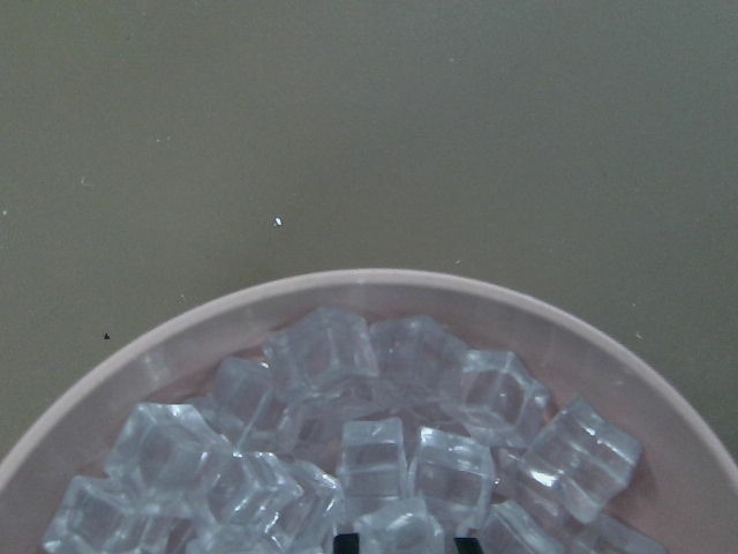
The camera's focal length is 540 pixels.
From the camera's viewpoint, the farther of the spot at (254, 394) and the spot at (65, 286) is the spot at (65, 286).
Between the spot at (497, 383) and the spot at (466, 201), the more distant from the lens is the spot at (466, 201).
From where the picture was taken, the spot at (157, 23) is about 23cm away.
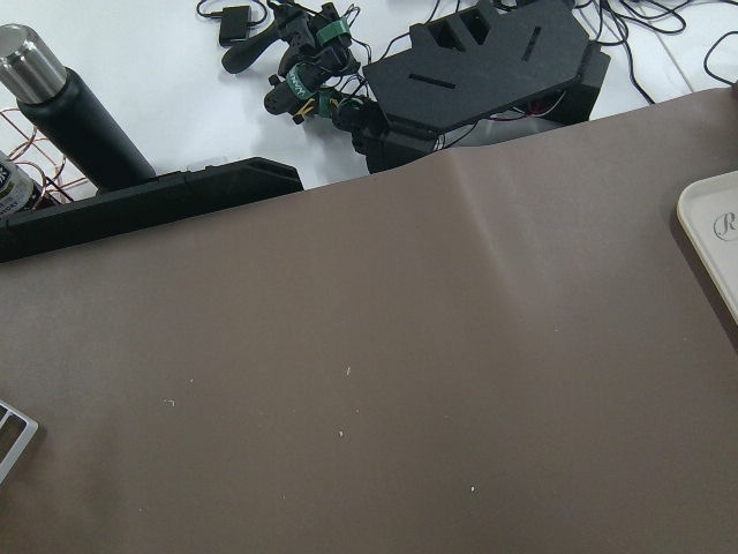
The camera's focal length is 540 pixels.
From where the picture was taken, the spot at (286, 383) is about 49cm away.
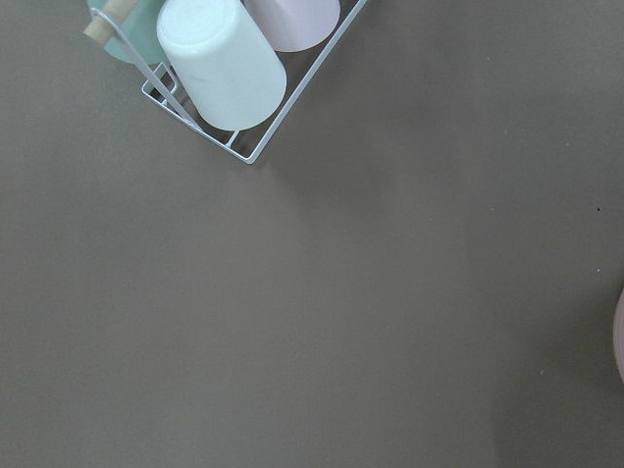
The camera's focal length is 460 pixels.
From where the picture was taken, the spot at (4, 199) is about 45cm away.
